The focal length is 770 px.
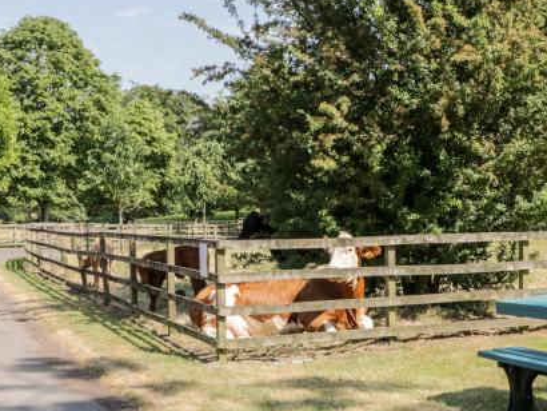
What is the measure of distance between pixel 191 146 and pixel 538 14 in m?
57.2

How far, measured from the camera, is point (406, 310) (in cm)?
1170

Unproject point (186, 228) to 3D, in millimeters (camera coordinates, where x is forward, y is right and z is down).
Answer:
(46349, -5263, 1417)

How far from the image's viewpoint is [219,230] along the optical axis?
151ft

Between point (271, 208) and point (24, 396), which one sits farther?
point (271, 208)

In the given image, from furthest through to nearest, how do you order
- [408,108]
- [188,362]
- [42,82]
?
[42,82] > [408,108] > [188,362]

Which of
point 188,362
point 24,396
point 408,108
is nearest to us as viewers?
point 24,396

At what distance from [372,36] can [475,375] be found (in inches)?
221

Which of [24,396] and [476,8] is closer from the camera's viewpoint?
[24,396]

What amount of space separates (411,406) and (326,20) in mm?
6925

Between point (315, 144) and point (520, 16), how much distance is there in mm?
3389

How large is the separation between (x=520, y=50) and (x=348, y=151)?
268 cm

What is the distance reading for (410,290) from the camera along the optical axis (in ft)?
39.5

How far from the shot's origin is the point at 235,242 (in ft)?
27.2

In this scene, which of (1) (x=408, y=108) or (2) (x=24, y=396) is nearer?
(2) (x=24, y=396)

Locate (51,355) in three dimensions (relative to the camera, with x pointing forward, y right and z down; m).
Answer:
(9.21, -2.66, 1.80)

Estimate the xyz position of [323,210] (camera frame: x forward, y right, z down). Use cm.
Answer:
(1104, 72, 7)

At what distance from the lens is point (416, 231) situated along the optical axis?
1109 cm

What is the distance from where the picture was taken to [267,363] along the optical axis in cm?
832

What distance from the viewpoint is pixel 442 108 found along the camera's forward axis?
33.4 ft

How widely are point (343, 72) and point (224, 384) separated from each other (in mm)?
5558

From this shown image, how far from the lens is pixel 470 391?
6725 millimetres

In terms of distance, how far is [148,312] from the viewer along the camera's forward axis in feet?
35.8
